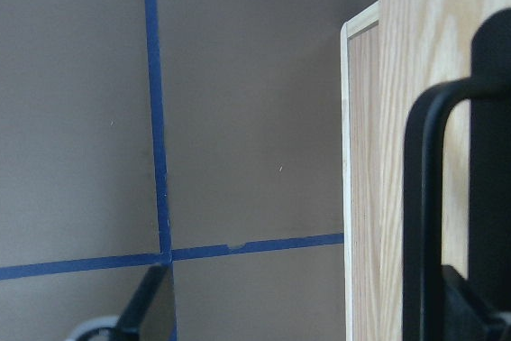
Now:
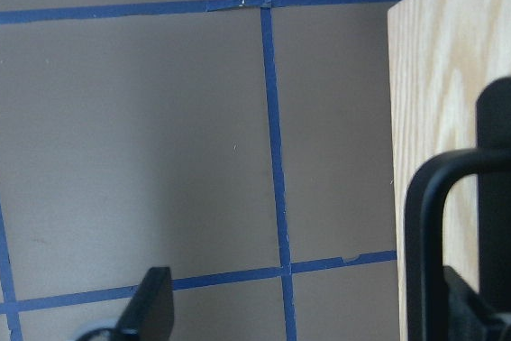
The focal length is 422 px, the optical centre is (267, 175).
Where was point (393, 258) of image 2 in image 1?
[279, 247]
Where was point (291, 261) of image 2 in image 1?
[172, 247]
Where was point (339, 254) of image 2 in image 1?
[224, 242]
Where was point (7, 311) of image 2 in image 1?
out of view
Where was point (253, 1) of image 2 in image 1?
out of view
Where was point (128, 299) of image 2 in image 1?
out of view
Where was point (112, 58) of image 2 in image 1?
out of view
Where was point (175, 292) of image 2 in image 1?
[42, 277]
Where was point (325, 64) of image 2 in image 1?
[213, 43]
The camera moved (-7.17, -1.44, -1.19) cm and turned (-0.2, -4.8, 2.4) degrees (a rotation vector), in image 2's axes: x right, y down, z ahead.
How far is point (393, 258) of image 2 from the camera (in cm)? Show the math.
In image 1: (279, 247)
Lens distortion: small
Corrected for the turn = (279, 247) rotated by (0.2, 4.8, -2.4) degrees = (318, 245)
Disparity in x = 318 − 393 = -75 px
Pixels from centre = 318 − 267 = 51 px
Depth = (focal length × move right − pixels from centre × move ahead) ÷ disparity = (422 × (-7.17) − 51 × (-1.19)) ÷ (-75) = (-3025.74 − (-60.69)) ÷ (-75) = -2965.05 ÷ (-75) = 39.5 cm
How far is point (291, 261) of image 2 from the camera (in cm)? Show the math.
In image 1: (172, 247)
Lens distortion: small
Corrected for the turn = (172, 247) rotated by (0.2, 4.8, -2.4) degrees = (212, 248)
Disparity in x = 212 − 291 = -79 px
Pixels from centre = 212 − 267 = -55 px
Depth = (focal length × move right − pixels from centre × move ahead) ÷ disparity = (422 × (-7.17) − (-55) × (-1.19)) ÷ (-79) = (-3025.74 − 65.45) ÷ (-79) = -3091.19 ÷ (-79) = 39.1 cm
